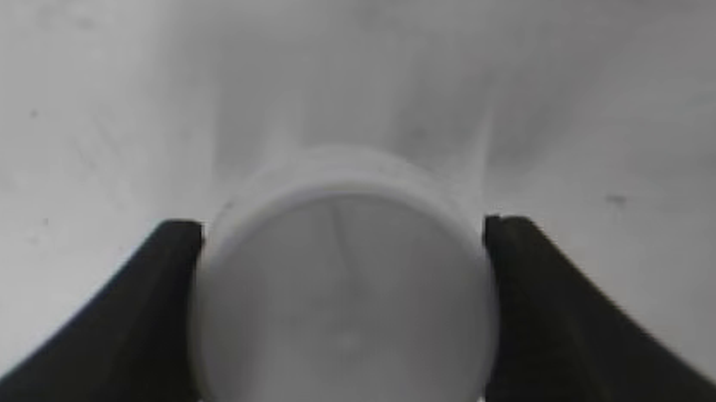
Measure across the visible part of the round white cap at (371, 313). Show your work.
Actual size ≈ 3.7 cm
Edge pixels: (190, 313), (496, 313)
Size in the image = 496 - 190 = 306 px
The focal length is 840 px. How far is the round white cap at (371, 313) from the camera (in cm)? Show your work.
Depth = focal length · actual size / size in the image = 840 · 3.7 / 306 = 10.2 cm
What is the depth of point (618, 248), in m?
0.134
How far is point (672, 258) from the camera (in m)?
0.134
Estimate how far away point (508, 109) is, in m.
0.130
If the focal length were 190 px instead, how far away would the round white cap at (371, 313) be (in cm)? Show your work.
Depth = focal length · actual size / size in the image = 190 · 3.7 / 306 = 2.3 cm
